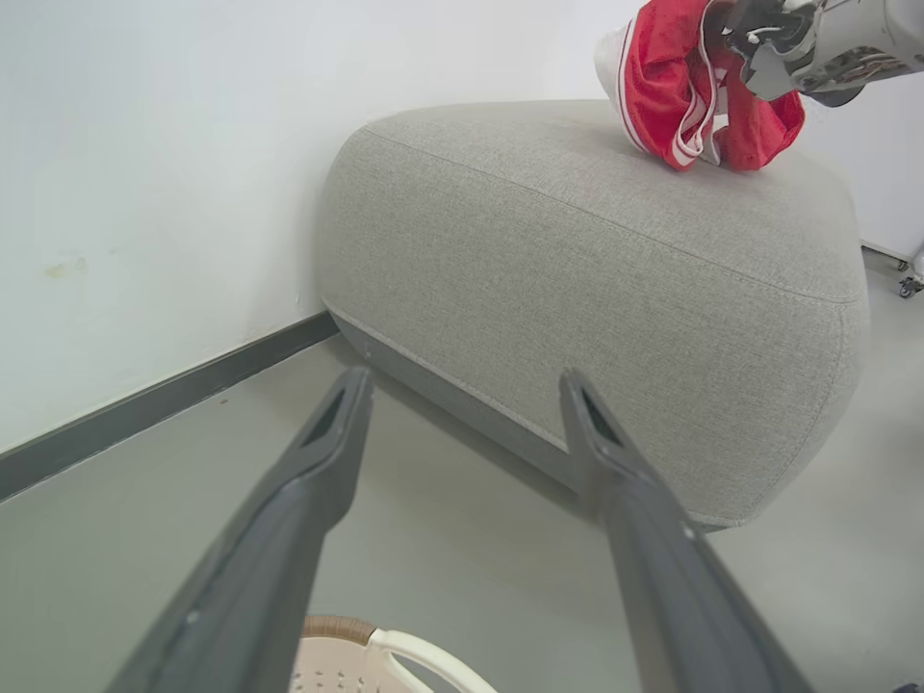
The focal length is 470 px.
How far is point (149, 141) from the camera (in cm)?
39.6
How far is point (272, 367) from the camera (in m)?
0.637
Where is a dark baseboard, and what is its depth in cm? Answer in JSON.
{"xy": [85, 443], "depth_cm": 46.7}
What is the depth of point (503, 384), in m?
0.476
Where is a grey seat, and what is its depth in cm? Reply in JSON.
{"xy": [594, 269], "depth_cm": 38.8}
